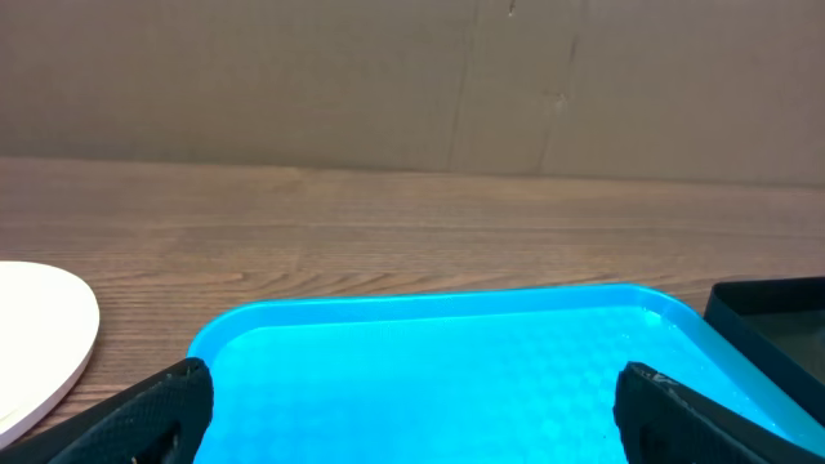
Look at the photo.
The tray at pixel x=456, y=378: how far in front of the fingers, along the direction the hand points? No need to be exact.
About 15 centimeters

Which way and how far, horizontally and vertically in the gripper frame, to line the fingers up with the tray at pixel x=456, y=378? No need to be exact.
3 centimeters to the right, 15 centimeters down

